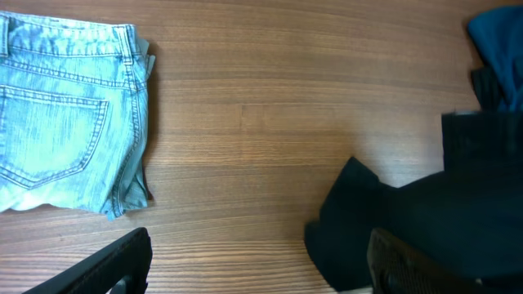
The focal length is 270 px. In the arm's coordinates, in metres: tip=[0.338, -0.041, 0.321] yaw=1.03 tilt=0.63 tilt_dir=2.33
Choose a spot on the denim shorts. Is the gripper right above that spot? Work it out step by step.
Denim shorts: at (77, 64)
Spot straight below the gripper: (220, 198)
Offset right in the image ~ -0.207 m
Offset up in the image ~ 0.187 m
Image right, in the arm's axes = (cos(yaw), sin(yaw)) = (cos(1.03), sin(1.03)) = (0.515, 0.857)
Image up, in the arm's axes = (-sin(yaw), cos(yaw)) = (-0.857, 0.515)
Move = offset right * image right + offset up * image up = -0.207 * (0.515, 0.857) + 0.187 * (-0.857, 0.515) = (-0.267, -0.081) m
Target = tip + move = (0.338, -0.041) + (-0.267, -0.081) = (0.071, -0.122) m
Length of the move = sqrt((-0.267)**2 + (-0.081)**2) = 0.279 m
Lined up (within 0.02 m)? 0.279 >= 0.02, so no
